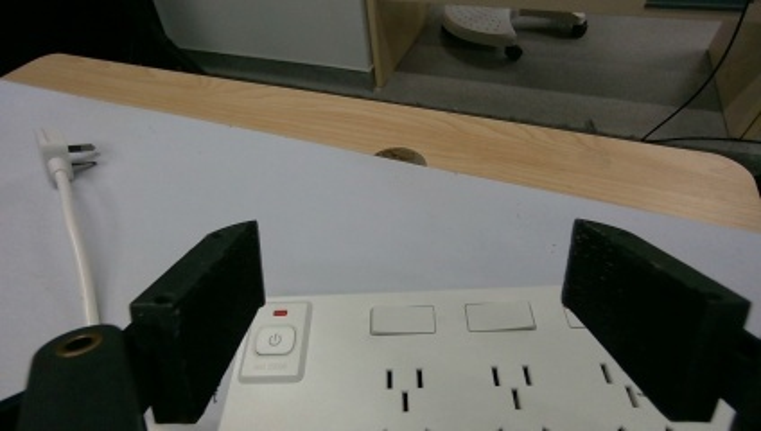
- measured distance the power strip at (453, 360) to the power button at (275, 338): 80mm.
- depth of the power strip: 166mm.
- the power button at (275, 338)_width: 18mm.
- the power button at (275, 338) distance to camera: 179mm.
